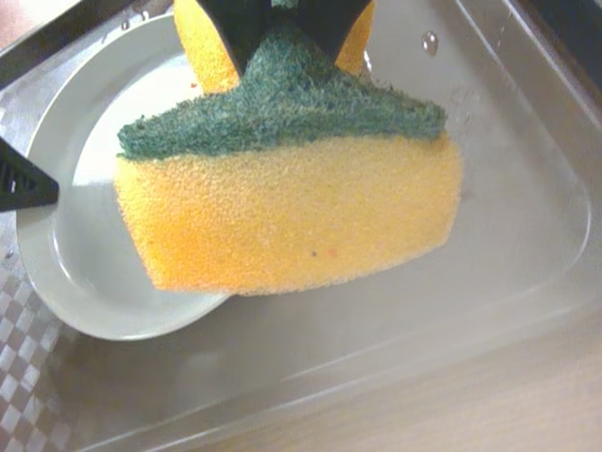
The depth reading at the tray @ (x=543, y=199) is 168mm.
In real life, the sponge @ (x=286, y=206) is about 64mm long.
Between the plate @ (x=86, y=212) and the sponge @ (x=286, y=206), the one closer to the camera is the sponge.
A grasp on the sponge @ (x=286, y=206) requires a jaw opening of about 43mm.
